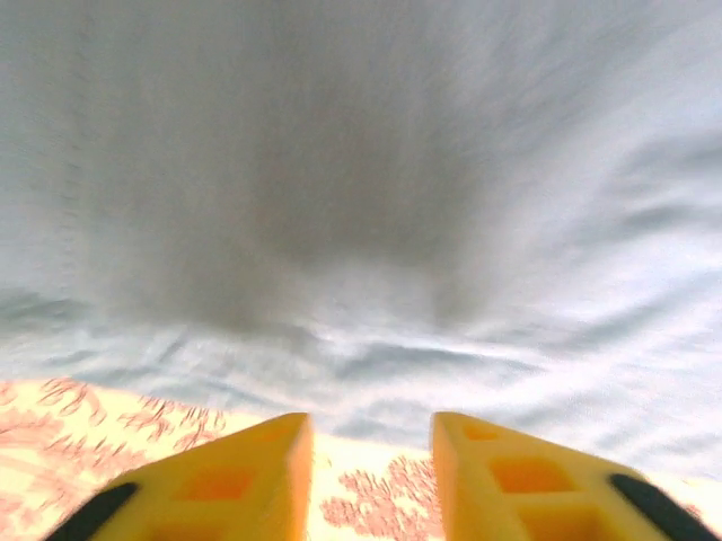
- depth difference (pixel (411, 485) farther than pixel (35, 386)) (cm): 3
- depth difference (pixel (586, 363) farther than pixel (116, 193)) (cm): 3
- real distance pixel (411, 485) to pixel (116, 193) (cm): 12
- distance camera to pixel (376, 49) (cm): 8
- distance camera to pixel (343, 282) (cm): 11
- pixel (120, 46) depth estimate (cm): 8
